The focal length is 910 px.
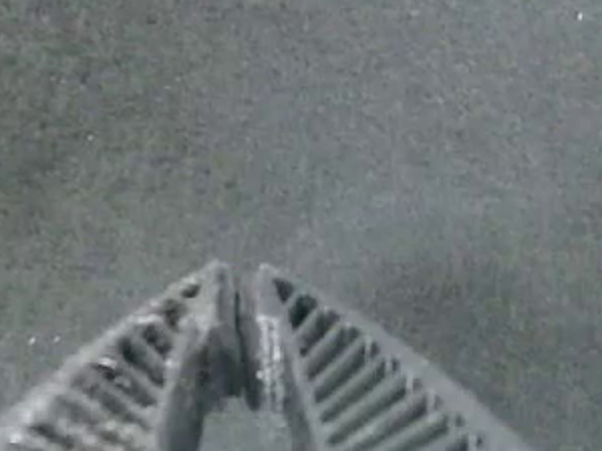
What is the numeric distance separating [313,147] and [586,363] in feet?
0.235

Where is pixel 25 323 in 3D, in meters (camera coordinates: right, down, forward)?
(-0.052, 0.018, 0.176)

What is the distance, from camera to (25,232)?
181 millimetres

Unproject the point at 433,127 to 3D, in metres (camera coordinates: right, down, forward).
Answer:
(0.029, -0.022, 0.200)

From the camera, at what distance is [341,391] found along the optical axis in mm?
107

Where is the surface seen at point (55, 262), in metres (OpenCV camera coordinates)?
(-0.048, 0.007, 0.180)

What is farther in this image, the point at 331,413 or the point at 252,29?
the point at 252,29

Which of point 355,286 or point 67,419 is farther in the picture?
point 355,286

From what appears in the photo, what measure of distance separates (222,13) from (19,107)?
0.049 m

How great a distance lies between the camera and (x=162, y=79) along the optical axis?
19.5 centimetres

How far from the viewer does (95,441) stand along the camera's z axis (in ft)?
0.316

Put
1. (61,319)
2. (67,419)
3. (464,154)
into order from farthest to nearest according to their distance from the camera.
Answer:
(464,154) > (61,319) > (67,419)

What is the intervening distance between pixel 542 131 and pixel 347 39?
49 millimetres

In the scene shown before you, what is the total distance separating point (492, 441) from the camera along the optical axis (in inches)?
3.74

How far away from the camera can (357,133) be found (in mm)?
197

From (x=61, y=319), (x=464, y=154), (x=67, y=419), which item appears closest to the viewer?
(x=67, y=419)

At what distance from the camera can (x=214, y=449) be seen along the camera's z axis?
6.83 inches

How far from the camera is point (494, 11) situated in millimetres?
212

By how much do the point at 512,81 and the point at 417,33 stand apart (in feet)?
0.080

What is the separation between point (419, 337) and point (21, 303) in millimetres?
78

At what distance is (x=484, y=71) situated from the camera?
0.207 meters

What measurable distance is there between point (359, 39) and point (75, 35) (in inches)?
2.46

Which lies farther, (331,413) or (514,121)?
(514,121)
